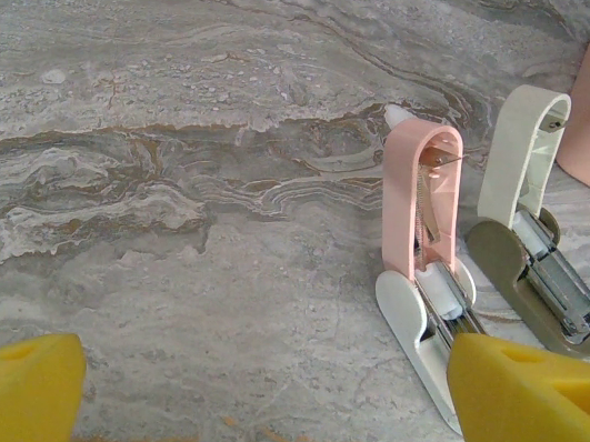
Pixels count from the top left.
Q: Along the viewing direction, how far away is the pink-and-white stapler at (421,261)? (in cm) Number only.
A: 16.2
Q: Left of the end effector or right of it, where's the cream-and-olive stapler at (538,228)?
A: right
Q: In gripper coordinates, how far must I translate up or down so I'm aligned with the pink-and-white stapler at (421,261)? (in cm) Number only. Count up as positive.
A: -2.1
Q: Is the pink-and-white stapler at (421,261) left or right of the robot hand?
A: right
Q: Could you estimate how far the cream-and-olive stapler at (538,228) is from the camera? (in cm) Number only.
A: 18.4
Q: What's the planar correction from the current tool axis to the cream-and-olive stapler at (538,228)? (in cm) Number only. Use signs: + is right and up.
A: [11.6, -2.1]
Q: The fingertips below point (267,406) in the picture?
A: no
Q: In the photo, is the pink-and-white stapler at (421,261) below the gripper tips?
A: no
